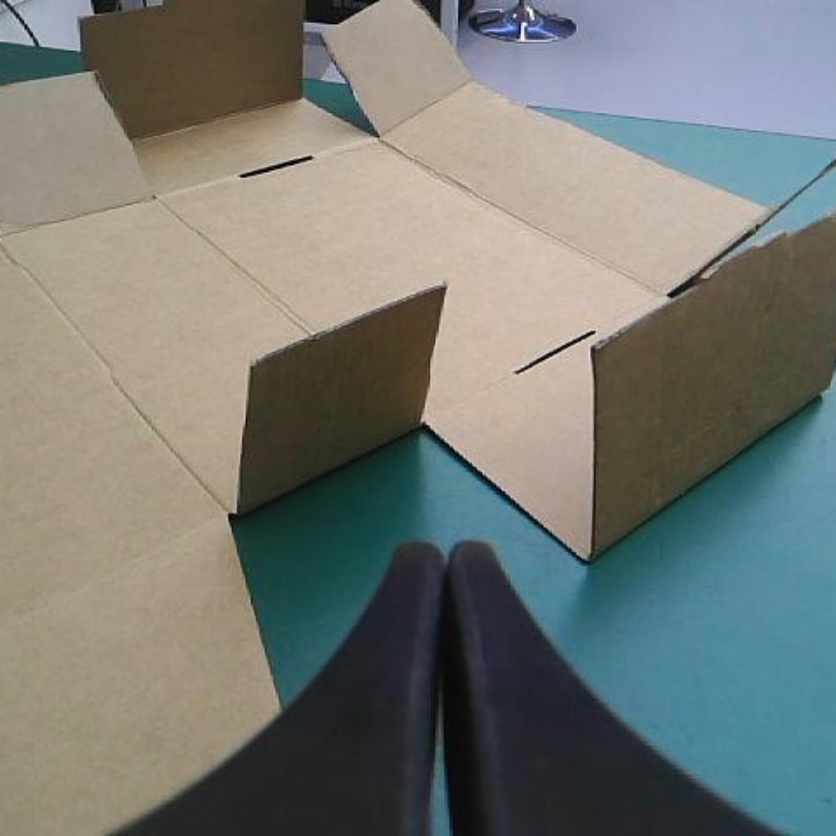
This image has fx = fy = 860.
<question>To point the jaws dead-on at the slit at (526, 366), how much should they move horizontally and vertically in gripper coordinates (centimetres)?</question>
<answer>4.6 cm right; 7.8 cm down.</answer>
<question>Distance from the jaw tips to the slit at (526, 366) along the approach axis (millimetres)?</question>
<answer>313 mm.</answer>
